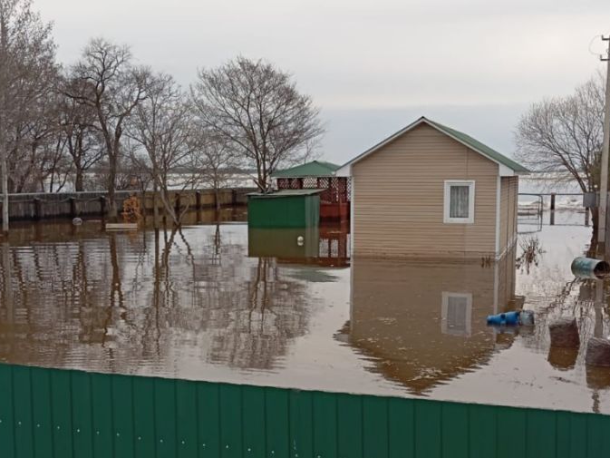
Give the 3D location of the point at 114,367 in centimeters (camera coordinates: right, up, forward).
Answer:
(-273, -199, 1055)

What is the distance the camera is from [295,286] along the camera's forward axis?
18123 millimetres

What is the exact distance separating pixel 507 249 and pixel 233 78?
98.1ft

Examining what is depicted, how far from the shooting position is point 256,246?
27341mm

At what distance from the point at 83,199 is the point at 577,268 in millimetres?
33988

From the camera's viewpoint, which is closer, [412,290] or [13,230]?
[412,290]

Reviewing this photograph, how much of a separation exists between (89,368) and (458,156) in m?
14.8

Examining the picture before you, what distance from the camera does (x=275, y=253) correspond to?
82.0 ft

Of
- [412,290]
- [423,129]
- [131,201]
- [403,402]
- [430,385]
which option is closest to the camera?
[403,402]

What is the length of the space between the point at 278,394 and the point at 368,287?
12983 mm

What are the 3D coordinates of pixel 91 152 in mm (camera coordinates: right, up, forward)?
(-15737, 5605, 54232)

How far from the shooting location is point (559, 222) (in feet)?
134

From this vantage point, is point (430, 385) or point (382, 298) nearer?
point (430, 385)

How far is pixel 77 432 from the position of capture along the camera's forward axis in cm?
554

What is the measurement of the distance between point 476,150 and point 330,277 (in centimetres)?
643

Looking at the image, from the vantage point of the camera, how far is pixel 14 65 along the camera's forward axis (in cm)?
3091

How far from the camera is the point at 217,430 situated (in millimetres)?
5183

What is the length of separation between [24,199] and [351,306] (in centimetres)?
3206

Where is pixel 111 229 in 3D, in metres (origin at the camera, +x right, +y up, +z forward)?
(-9.26, -0.04, 35.33)

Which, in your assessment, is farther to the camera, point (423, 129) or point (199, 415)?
point (423, 129)

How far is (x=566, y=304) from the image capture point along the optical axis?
15354mm

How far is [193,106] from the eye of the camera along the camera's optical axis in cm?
5004

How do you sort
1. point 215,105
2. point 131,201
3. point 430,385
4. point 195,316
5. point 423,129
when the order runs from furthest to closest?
1. point 215,105
2. point 131,201
3. point 423,129
4. point 195,316
5. point 430,385
